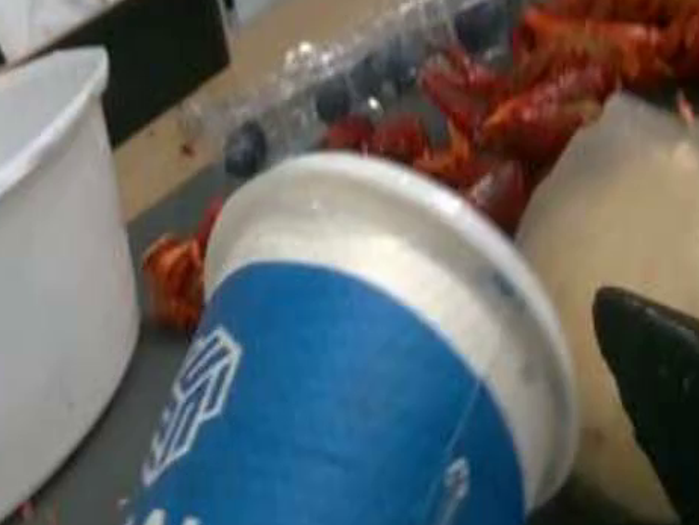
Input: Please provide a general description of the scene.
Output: A blue and white container is tilted in the foreground, with a plain white container to its left and a pale, translucent object with a dark tip in front of it to its right. Behind them, a number of reddish-orange pieces that resemble crayfish lie on a grey surface. A clear plastic container holding dark round items is visible further back.
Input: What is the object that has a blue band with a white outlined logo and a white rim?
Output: It is a tub or cup, seen tilted in the foreground.
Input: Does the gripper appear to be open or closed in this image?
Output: It appears to be open.
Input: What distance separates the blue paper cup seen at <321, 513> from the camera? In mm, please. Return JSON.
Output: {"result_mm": 124}
